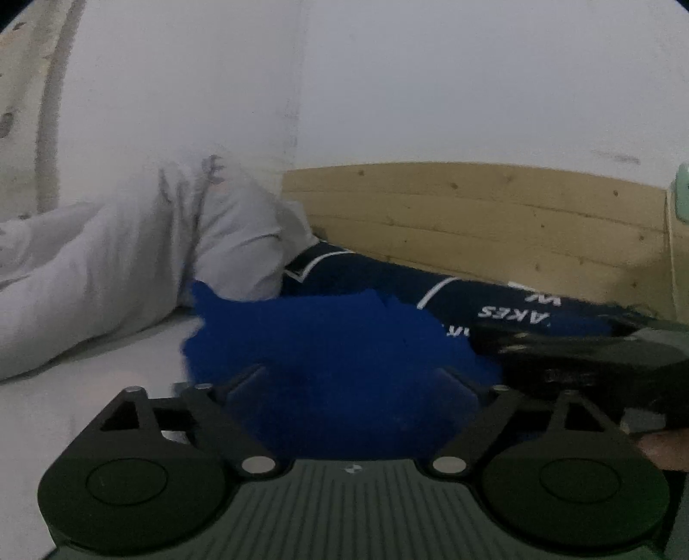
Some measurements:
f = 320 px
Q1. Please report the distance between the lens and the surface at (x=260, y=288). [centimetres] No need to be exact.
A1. I'd estimate 67cm.

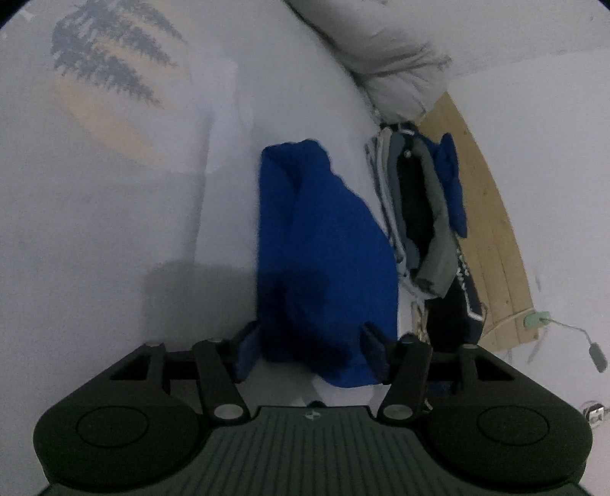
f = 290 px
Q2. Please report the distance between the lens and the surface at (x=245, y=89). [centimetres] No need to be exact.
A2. I'd estimate 21cm.

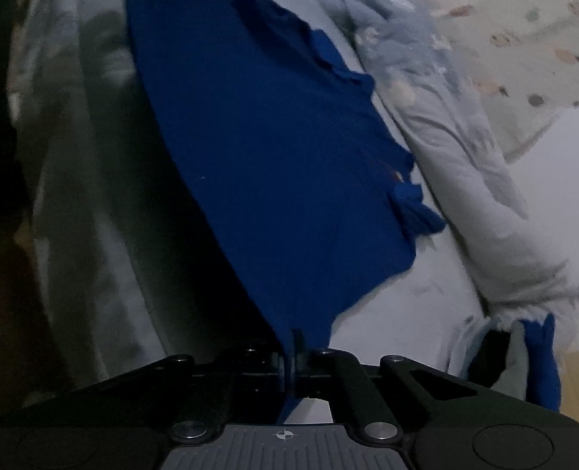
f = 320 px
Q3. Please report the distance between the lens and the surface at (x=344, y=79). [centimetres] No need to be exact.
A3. I'd estimate 52cm.

